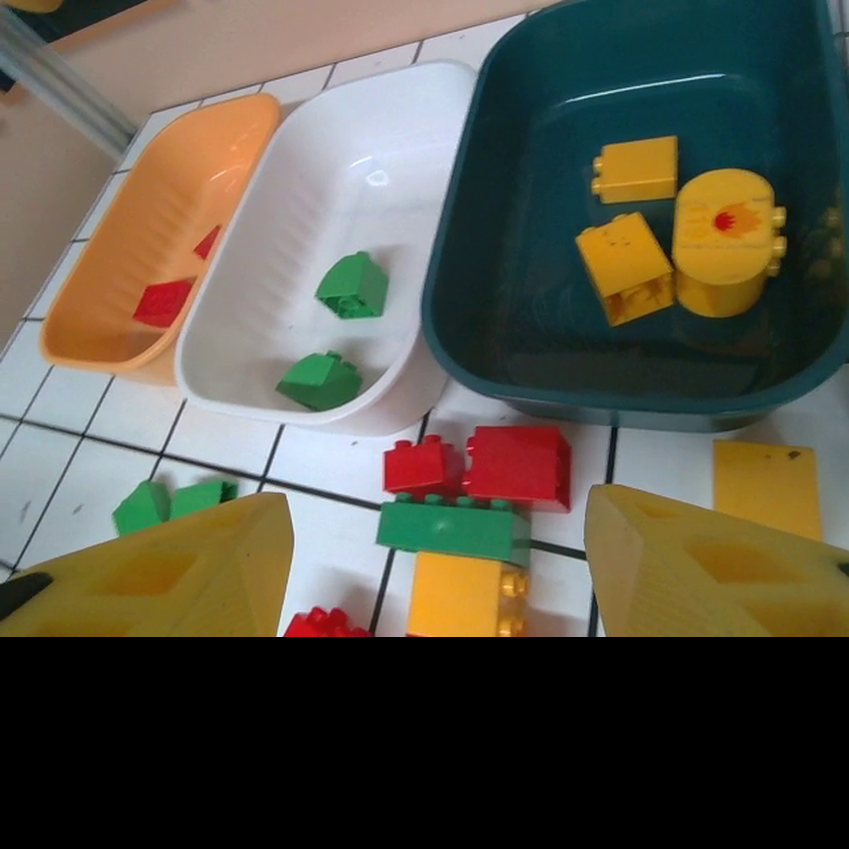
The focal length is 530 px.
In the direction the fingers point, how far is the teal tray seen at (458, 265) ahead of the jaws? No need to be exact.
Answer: About 180 millimeters
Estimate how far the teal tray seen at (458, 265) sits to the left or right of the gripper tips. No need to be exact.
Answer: Right by 14 millimeters
